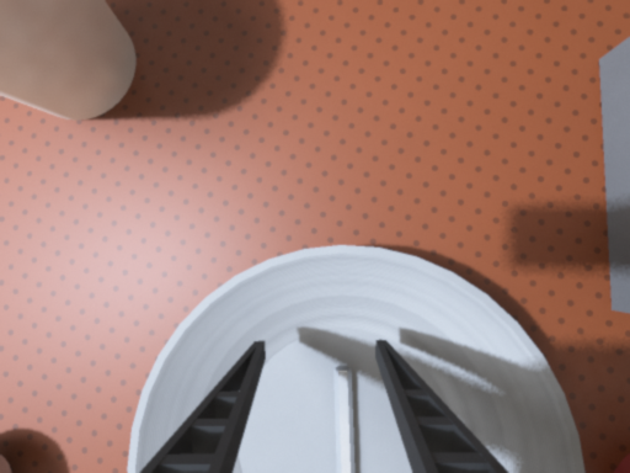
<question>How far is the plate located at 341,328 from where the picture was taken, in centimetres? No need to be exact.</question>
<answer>About 13 cm</answer>
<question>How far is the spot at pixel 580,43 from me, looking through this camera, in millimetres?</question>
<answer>About 136 mm</answer>
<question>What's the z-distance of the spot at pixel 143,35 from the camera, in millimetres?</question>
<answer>About 149 mm</answer>
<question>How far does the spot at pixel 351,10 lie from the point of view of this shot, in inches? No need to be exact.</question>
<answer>About 6 in</answer>
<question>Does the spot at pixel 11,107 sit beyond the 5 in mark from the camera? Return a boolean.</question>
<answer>True</answer>
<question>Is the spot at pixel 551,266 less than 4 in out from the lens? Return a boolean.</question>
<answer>False</answer>
